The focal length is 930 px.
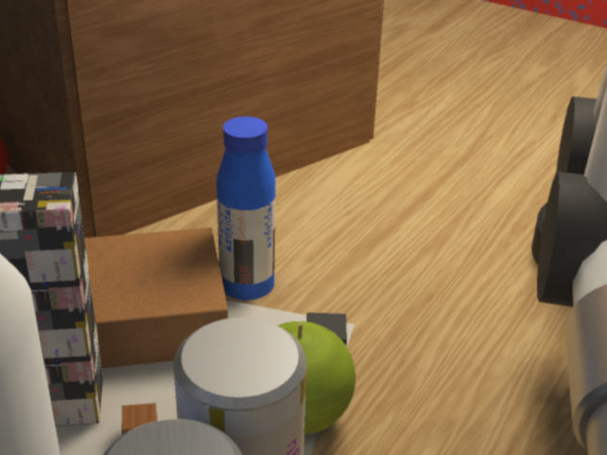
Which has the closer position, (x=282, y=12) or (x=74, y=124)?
(x=74, y=124)

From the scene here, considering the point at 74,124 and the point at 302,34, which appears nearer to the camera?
the point at 74,124

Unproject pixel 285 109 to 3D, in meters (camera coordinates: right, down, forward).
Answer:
(-0.016, -0.102, 0.802)

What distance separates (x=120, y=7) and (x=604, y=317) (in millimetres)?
390

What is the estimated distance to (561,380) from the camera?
628 mm

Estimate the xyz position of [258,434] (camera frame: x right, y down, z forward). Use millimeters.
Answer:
(-22, 100, 446)

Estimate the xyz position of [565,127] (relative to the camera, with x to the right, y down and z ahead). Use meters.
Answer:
(0.198, -0.076, 0.707)

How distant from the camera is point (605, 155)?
54.6 centimetres

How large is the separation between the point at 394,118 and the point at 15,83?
0.375 metres

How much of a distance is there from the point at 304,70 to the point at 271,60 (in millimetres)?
40

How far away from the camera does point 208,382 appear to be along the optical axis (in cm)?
44.2

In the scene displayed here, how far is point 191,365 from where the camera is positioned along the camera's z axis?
1.482 feet

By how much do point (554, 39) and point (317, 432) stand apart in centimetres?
69.8

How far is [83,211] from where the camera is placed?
0.724 meters

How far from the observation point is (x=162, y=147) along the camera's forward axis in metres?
0.738

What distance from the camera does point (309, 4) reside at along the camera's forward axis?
0.764 m

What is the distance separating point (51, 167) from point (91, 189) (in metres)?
0.055

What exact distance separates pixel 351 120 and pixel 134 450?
51.1cm

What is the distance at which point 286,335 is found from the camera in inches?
18.59

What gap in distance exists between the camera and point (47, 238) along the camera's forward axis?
1.637 feet
